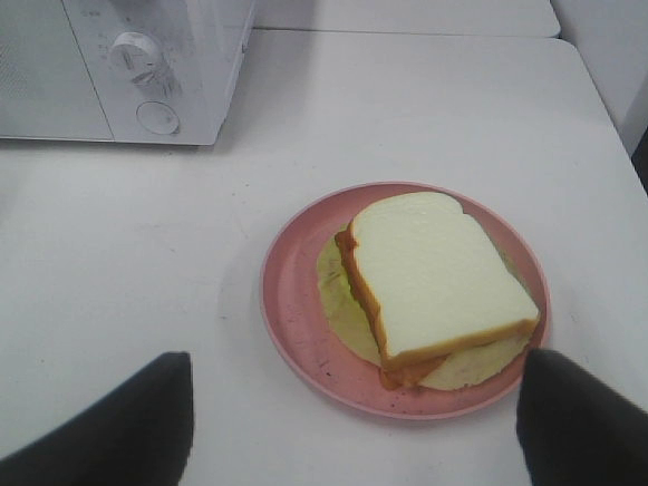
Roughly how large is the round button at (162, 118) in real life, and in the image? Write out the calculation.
Physical size ~ 3.5 cm
Edge pixels: (137, 118), (177, 118)
Size in the image = 177 - 137 = 40 px
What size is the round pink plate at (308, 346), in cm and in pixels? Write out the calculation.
Physical size ~ 20.3 cm
Edge pixels: (262, 300), (548, 300)
Size in the image = 548 - 262 = 286 px
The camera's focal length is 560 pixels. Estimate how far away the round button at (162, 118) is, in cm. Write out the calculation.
Distance = focal length * physical size / size in the image = 560 * 3.5 / 40 = 49.0 cm
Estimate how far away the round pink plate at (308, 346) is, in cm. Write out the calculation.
Distance = focal length * physical size / size in the image = 560 * 20.3 / 286 = 39.7 cm
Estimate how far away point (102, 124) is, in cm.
49.9
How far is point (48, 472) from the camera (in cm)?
7.3
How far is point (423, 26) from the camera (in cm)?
70.2
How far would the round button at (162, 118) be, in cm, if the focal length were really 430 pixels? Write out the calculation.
Distance = focal length * physical size / size in the image = 430 * 3.5 / 40 = 37.6 cm
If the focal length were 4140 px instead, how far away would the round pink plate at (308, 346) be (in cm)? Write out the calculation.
Distance = focal length * physical size / size in the image = 4140 * 20.3 / 286 = 293.9 cm
